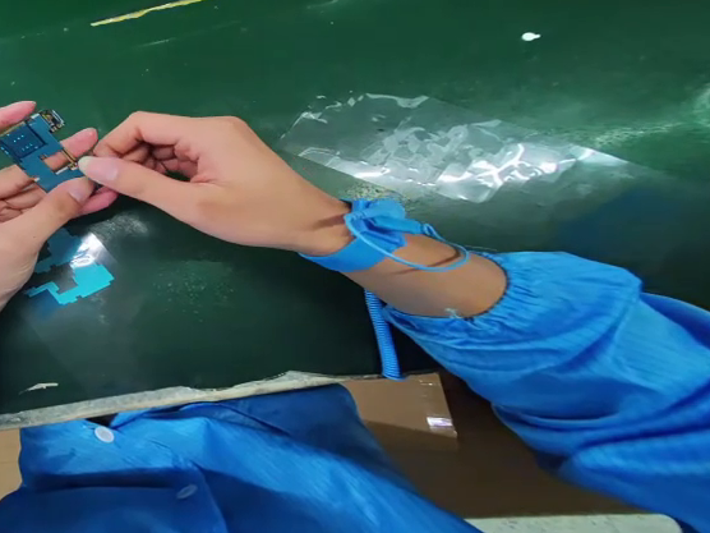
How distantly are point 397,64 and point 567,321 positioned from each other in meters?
0.236

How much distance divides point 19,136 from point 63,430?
379mm

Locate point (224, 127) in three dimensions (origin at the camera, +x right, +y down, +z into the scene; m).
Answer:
(-0.047, -0.086, 0.192)

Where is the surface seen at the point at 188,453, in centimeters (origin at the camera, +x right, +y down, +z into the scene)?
(-12.1, 21.8, 36.2)

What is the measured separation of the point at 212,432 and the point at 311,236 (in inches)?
9.64

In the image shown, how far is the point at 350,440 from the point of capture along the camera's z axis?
0.494m

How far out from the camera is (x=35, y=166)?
161 millimetres

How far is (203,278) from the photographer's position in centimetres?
29.5

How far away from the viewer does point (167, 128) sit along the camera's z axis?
188mm

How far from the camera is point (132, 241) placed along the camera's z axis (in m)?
0.269

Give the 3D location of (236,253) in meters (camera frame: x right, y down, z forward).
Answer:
(-0.067, -0.009, 0.304)

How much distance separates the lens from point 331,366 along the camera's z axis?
1.113 feet

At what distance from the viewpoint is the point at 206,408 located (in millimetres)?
389

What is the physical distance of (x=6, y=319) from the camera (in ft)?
0.767

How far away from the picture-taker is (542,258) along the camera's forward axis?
1.090ft
